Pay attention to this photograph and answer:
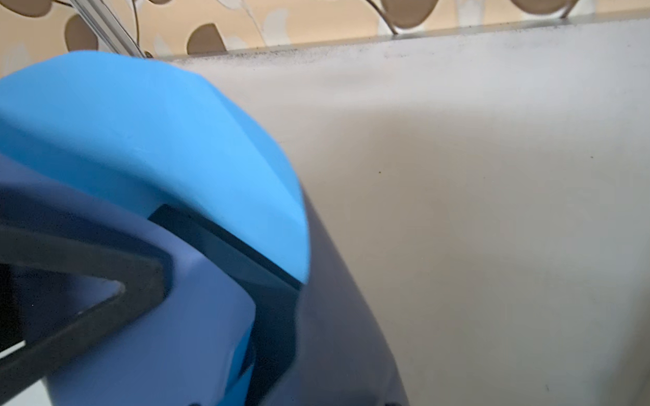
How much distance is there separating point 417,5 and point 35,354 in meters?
0.430

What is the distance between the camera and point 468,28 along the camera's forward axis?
388 millimetres

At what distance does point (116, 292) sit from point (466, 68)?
33.0 cm

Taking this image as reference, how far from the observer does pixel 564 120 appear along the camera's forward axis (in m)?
0.273

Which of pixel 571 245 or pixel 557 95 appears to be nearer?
pixel 571 245

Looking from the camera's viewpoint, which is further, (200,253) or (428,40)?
(428,40)

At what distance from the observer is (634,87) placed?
0.270 metres

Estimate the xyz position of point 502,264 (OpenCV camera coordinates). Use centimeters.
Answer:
(11.0, 3.7, 22.8)

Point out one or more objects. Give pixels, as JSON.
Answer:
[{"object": "gift box", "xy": [221, 245]}]

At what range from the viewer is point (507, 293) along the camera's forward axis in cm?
21.7

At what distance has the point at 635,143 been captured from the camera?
0.247 metres

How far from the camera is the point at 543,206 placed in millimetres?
241

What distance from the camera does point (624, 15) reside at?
0.320 metres

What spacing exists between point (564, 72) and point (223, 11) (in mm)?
429

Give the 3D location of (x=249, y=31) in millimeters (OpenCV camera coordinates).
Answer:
(-112, -233, 516)

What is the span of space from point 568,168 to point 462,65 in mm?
137

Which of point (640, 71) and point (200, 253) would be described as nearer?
point (200, 253)

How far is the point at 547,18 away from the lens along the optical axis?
0.360m
